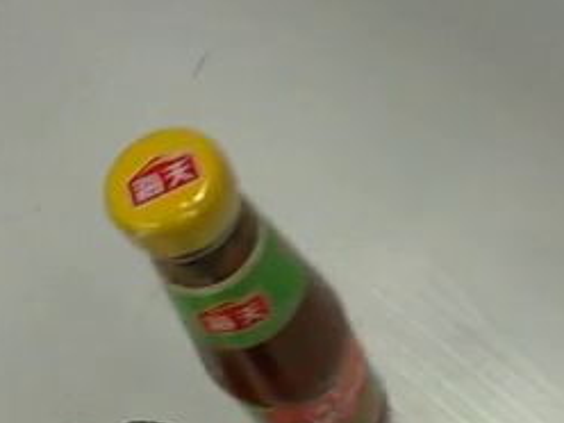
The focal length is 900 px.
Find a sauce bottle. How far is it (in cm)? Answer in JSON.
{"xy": [264, 319], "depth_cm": 26.8}
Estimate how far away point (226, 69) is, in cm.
48.7
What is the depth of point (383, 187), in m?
0.441
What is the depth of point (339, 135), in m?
0.458
